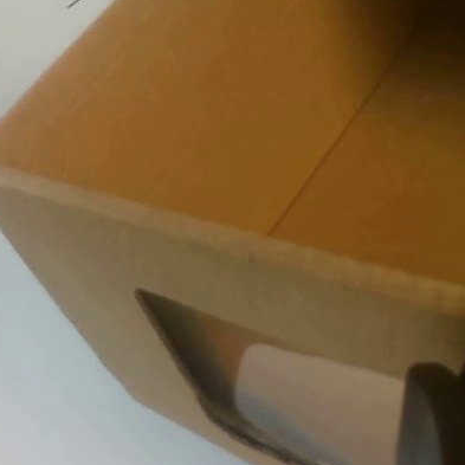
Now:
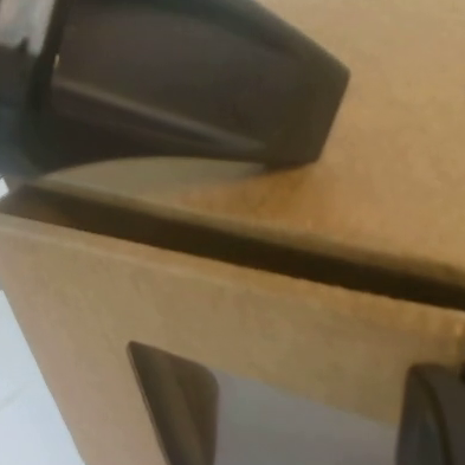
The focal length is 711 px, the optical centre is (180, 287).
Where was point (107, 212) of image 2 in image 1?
out of view
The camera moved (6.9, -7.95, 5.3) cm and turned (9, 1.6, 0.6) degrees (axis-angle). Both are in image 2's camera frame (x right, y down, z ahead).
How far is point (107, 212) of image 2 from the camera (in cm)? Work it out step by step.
Match in image 1: out of view, so can't triangulate
Depth by eye ≈ 18.2 cm
